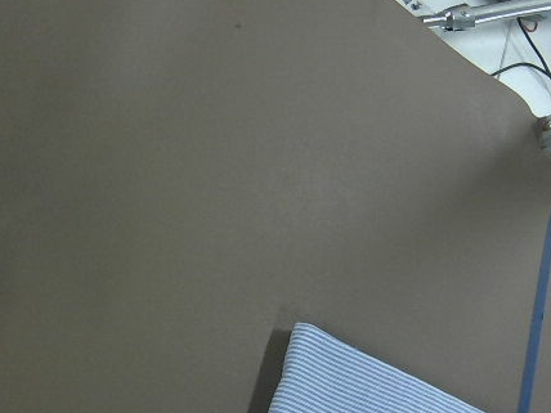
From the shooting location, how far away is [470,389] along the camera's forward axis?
14.61 inches

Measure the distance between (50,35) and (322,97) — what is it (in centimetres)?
16.9

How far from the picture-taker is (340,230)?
0.36m

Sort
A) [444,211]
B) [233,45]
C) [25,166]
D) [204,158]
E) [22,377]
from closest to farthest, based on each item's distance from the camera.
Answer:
1. [22,377]
2. [25,166]
3. [204,158]
4. [233,45]
5. [444,211]

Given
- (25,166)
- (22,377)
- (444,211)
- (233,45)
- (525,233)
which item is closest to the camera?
(22,377)

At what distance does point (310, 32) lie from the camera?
1.323 feet

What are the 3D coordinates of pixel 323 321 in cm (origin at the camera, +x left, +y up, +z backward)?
(-2.7, -6.4, -33.2)

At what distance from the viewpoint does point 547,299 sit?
43.8cm

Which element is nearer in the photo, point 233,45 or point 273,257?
point 273,257

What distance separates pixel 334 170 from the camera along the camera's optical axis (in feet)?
1.23

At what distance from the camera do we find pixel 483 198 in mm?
438

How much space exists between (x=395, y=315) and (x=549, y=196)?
194 millimetres

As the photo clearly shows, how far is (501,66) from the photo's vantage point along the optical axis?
701 mm

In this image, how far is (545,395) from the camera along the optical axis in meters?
0.40

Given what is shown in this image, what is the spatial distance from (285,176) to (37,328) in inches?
6.46

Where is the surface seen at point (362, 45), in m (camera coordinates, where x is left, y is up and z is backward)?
(-0.059, 0.110, -0.425)

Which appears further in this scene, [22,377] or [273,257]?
[273,257]

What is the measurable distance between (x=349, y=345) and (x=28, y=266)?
178 millimetres

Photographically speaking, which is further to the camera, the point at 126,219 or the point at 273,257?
the point at 273,257

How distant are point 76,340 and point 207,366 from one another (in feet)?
0.21

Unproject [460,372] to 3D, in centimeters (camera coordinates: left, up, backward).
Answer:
(-11.3, -10.2, -37.2)

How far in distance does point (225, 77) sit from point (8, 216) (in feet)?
0.50

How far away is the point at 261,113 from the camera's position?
1.176 ft
